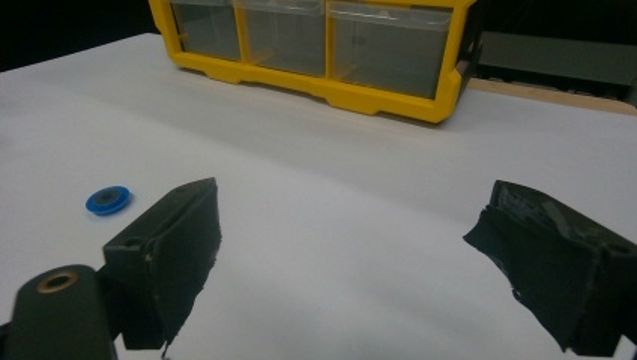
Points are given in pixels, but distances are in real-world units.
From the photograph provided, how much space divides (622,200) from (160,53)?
623 millimetres

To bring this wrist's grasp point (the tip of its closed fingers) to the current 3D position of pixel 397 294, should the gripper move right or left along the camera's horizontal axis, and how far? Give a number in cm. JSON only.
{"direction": "right", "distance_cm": 3.6}

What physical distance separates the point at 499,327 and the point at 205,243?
0.522 feet

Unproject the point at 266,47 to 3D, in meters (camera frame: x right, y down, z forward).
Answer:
(-0.061, -0.157, 0.386)

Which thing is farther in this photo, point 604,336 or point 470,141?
point 470,141

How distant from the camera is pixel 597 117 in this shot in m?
0.340

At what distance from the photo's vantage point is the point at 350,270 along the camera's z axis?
196 millimetres

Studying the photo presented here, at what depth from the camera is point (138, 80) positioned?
45.0 cm

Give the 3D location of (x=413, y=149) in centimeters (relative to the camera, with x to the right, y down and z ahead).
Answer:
(8.8, -2.8, 30.1)

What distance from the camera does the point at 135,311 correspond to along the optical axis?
0.065m

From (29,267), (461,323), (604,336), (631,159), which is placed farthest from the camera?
(631,159)

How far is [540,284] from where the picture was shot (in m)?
0.074

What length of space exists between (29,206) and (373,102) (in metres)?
0.308

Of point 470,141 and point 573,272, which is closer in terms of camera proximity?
point 573,272

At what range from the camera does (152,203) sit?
9.75 inches

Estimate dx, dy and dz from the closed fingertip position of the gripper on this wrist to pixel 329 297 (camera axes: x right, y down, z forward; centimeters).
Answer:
(-0.2, 6.0, 7.0)

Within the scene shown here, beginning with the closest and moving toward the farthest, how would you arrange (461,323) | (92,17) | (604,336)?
1. (604,336)
2. (461,323)
3. (92,17)

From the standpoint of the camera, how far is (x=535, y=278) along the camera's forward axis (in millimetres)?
75

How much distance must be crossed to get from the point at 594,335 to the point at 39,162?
383mm

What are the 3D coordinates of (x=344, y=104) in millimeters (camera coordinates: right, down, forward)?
(29, -82, 358)

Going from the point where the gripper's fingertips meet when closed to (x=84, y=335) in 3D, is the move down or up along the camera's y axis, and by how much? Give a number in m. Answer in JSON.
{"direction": "down", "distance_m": 0.017}

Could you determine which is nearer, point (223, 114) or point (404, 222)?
point (404, 222)

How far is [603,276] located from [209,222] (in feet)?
0.283

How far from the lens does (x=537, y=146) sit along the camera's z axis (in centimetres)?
30.1

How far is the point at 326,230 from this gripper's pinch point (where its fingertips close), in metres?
0.114

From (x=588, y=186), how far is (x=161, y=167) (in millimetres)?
349

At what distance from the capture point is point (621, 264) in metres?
0.060
